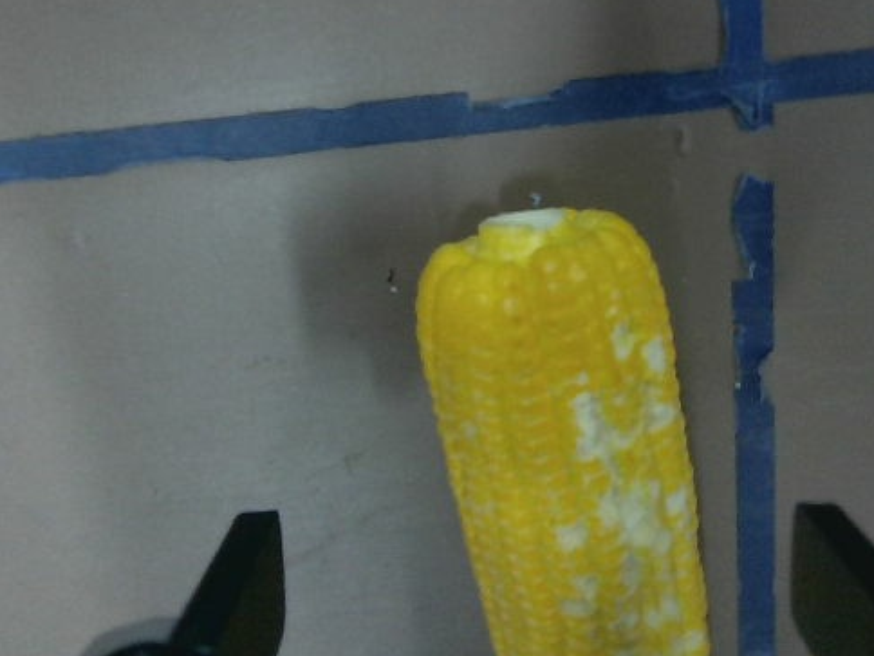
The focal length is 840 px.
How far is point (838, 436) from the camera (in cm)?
21.0
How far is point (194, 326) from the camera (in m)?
0.200
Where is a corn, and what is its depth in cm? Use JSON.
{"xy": [542, 315], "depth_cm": 15.6}
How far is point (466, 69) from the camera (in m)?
0.186
